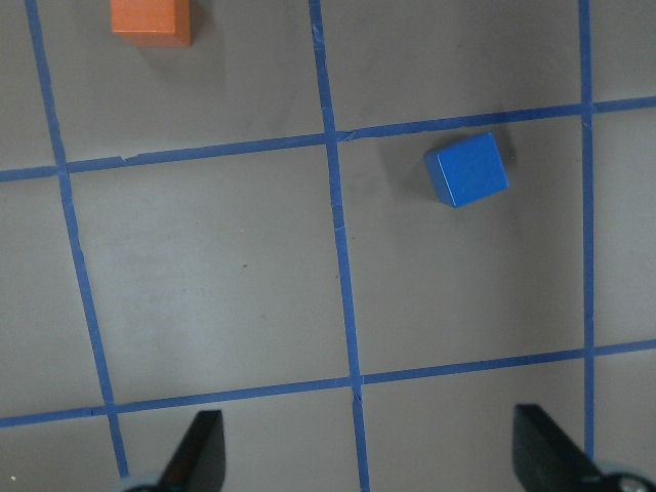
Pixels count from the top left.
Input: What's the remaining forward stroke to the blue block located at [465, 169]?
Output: About 24.6 centimeters.
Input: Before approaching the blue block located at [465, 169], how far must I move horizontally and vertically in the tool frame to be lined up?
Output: 9.9 centimeters right and 9.4 centimeters up.
